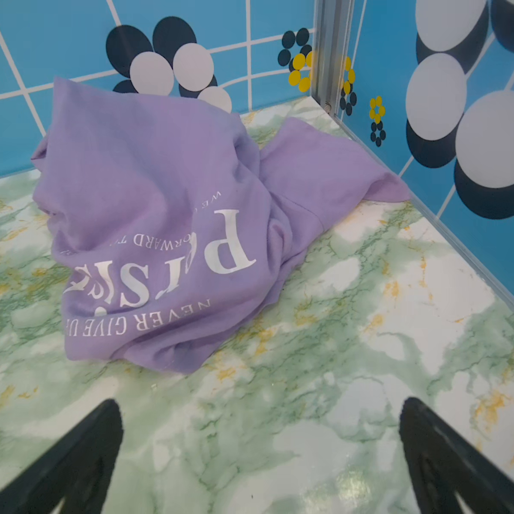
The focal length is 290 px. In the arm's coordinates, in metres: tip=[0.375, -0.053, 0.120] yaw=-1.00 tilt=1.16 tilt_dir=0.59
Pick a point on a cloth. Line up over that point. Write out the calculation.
Cloth: pixel (223, 204)
Going straight down, the gripper lands at: (263, 454)
Gap right in the picture ~ -0.025 m
Gap up in the picture ~ 0.147 m
Picture right, in the arm's axes = (cos(yaw), sin(yaw)) = (cos(-1.00), sin(-1.00)) = (0.540, -0.841)
Picture up, in the arm's axes = (-sin(yaw), cos(yaw)) = (0.841, 0.540)
Move = gap right * picture right + gap up * picture up = -0.025 * (0.540, -0.841) + 0.147 * (0.841, 0.540) = (0.110, 0.100) m
Goal = tip + move = (0.375, -0.053) + (0.110, 0.100) = (0.485, 0.047) m
Length of the move = sqrt(0.110**2 + 0.100**2) = 0.149 m
Lined up before moving (within 0.02 m)? 0.149 >= 0.02, so no
